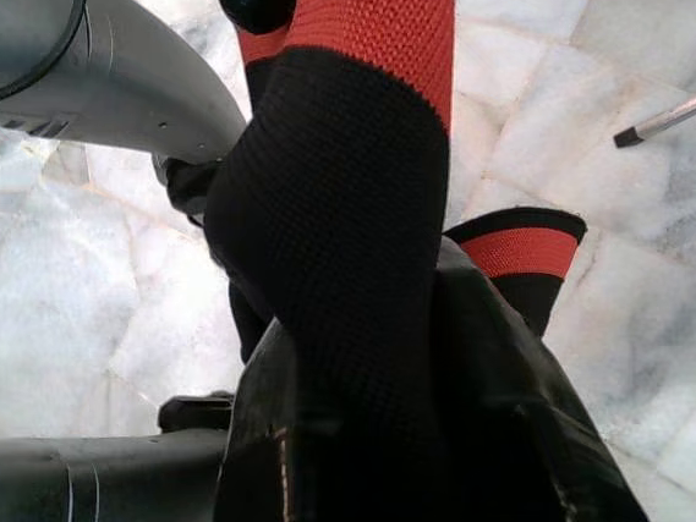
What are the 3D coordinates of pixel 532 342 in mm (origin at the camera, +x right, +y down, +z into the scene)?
(25, 11, 66)

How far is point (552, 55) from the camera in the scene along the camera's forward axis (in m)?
0.822

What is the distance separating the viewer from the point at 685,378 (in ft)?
2.326

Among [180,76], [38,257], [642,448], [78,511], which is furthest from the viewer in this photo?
[38,257]

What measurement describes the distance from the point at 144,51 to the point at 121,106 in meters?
0.035

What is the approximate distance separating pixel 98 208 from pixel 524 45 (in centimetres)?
81.5

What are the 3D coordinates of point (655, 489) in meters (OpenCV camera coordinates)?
(0.419, 0.312, 0.686)

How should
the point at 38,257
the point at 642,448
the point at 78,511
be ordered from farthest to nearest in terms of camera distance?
the point at 38,257 → the point at 642,448 → the point at 78,511

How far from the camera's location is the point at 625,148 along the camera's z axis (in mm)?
778

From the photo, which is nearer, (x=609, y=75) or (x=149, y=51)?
(x=149, y=51)

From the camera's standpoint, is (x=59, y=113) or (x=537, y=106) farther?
(x=537, y=106)

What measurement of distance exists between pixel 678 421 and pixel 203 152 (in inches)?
28.63

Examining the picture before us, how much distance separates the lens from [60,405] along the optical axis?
2.807 feet

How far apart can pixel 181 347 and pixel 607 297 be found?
2.234 ft

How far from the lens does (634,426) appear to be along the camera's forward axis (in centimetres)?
70.3

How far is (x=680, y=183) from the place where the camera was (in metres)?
0.761

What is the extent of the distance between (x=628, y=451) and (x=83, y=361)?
87.2 cm

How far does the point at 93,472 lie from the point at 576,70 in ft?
2.865

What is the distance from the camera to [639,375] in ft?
2.346

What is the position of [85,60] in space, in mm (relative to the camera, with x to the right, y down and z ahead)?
(-135, -103, 247)

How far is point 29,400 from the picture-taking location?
864mm

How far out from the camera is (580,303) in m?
0.740

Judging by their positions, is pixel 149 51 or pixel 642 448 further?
pixel 642 448
